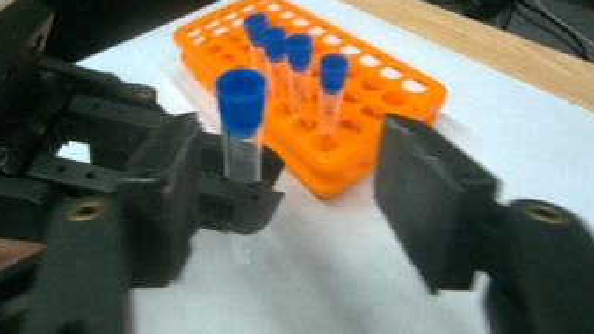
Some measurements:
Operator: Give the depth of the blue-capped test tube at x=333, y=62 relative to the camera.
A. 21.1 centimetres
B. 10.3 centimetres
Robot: A.
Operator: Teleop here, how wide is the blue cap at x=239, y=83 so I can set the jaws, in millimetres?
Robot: 13 millimetres
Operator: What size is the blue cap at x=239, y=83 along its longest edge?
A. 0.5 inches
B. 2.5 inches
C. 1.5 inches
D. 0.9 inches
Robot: D.
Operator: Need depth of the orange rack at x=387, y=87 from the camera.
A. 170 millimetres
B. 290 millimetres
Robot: B.
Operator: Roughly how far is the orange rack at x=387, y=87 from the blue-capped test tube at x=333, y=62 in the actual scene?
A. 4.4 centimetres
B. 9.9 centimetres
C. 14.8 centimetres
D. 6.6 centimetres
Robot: B.
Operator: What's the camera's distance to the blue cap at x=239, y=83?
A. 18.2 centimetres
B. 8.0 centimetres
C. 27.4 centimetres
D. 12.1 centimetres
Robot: D.
